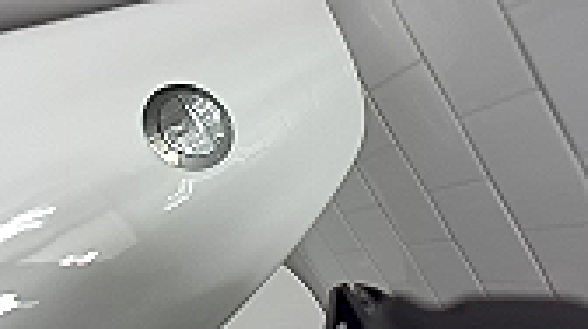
> Hey, how wide's the flush button? No need to be exact.
It measures about 6 centimeters.
> Estimate the camera's range to the flush button. No need to be exact.
It's about 20 centimeters away.
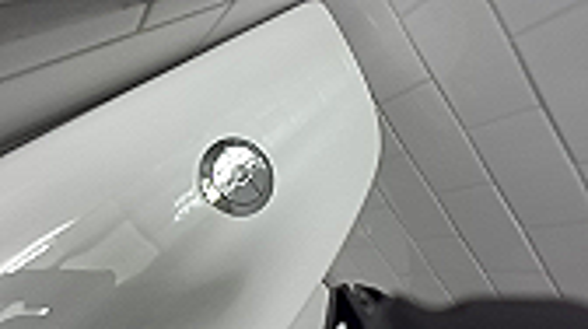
> Estimate the camera's range to the flush button. No need to be exact.
It's about 23 centimeters away.
